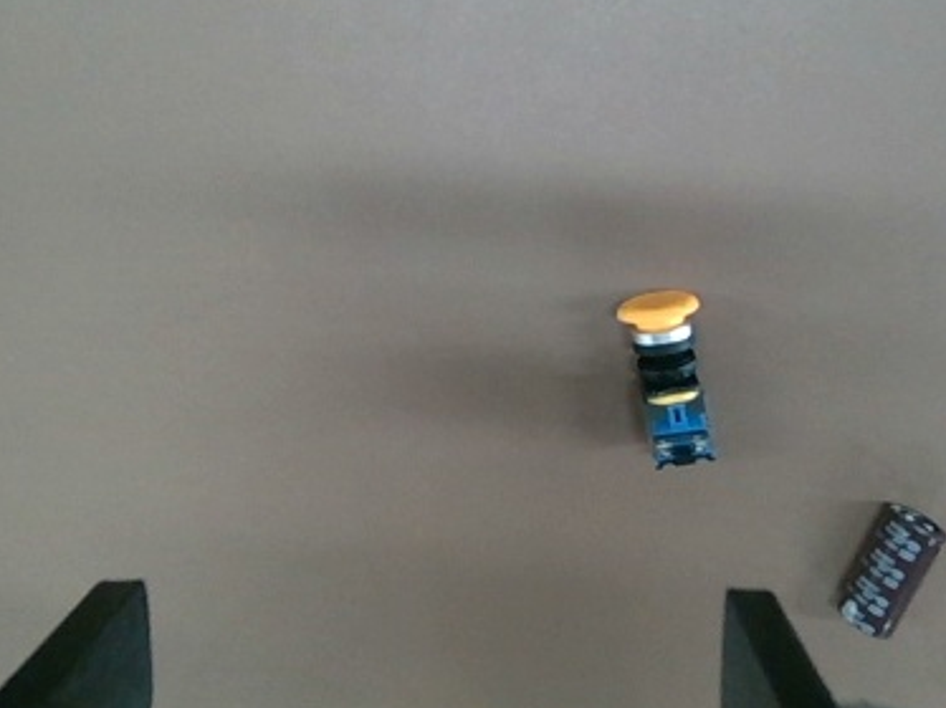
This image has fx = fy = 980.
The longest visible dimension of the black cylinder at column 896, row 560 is 2.6 inches.
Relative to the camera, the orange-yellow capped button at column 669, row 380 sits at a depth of 18.1 inches.
